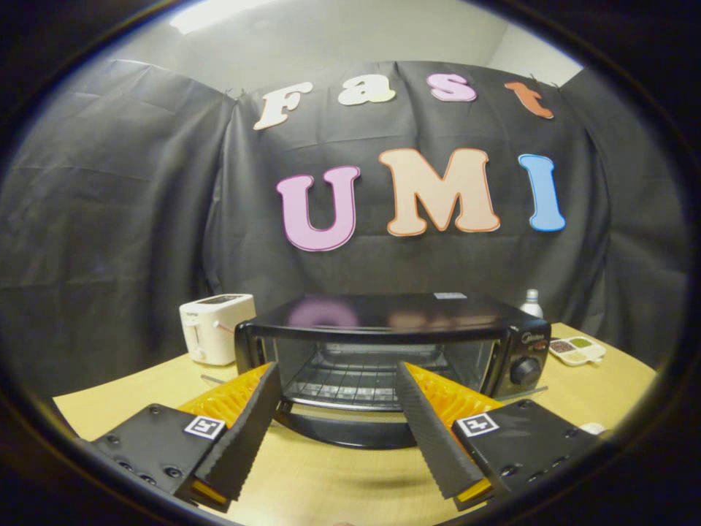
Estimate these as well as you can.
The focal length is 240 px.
**which is deeper point 345,384 or point 421,261**
Point 421,261.

**which is deeper point 177,199 or point 140,290**
Point 177,199.

**which is deeper point 360,136 or point 269,437**
Point 360,136.

**how far apart point 140,290 and point 345,384
Report lengths in cm.**
73.5 centimeters.

**Work out how far point 326,291 is from the camera's viewpoint. Report lengths in cm.**
74.1 centimeters.

**I'd like to know the distance between point 269,437 and point 421,261. Report lengths in cm.**
59.8 centimeters.

